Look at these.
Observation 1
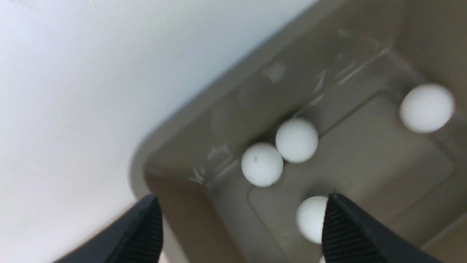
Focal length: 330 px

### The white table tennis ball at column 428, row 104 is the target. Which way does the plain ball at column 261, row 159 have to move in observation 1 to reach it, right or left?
right

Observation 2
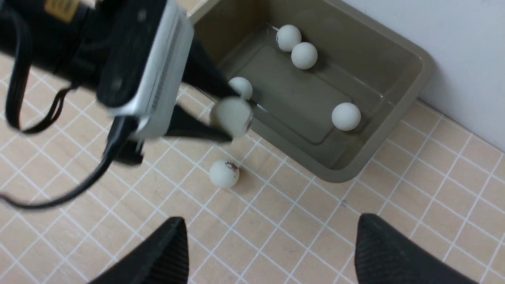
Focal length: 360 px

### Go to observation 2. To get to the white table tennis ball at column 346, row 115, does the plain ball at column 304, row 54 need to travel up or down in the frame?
down

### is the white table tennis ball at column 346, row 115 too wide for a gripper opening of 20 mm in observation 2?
Yes

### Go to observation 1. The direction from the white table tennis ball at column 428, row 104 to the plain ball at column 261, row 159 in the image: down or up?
down

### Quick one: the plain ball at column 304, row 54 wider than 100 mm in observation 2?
No

